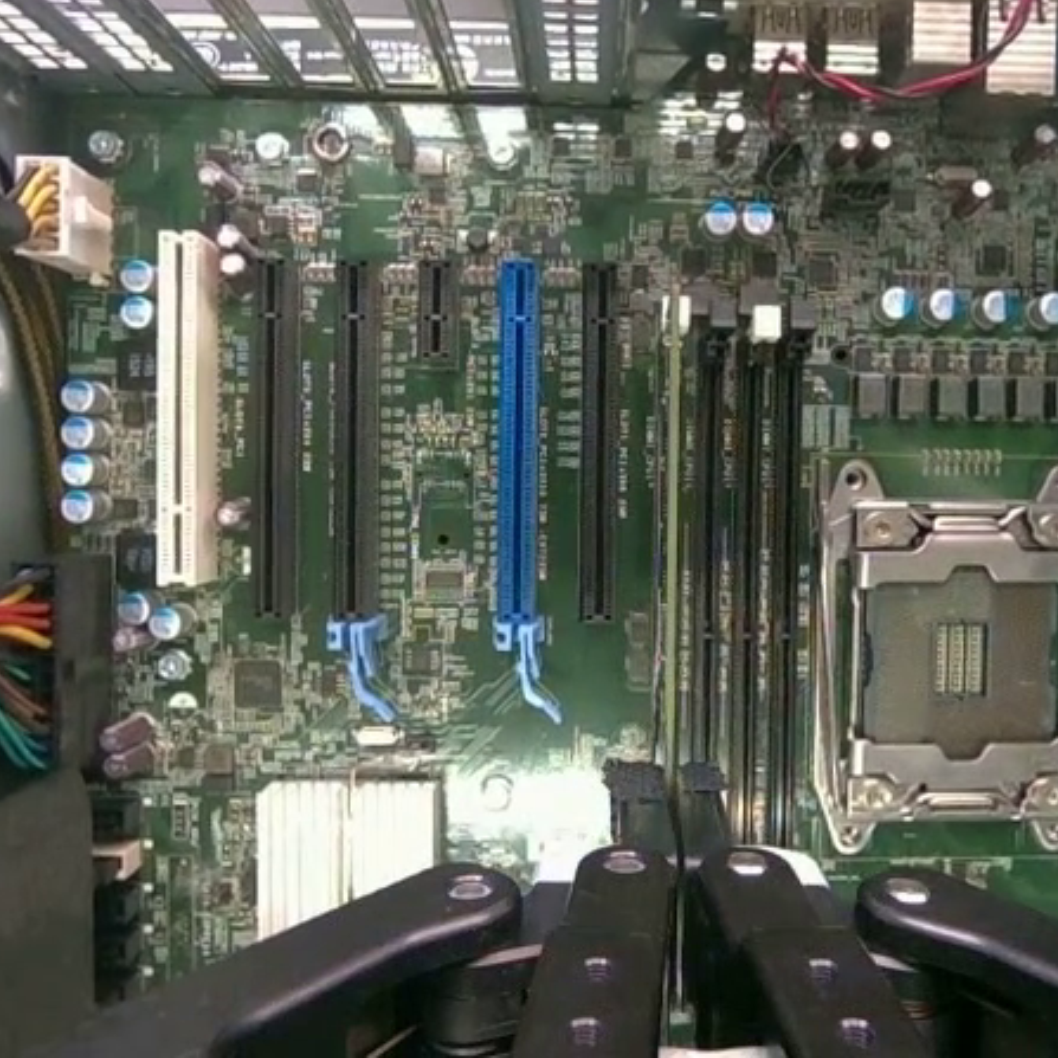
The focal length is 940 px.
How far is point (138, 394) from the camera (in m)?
0.23
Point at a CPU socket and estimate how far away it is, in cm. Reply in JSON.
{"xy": [964, 697], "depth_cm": 24.4}
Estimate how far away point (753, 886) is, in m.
0.10
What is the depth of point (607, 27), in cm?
19.9
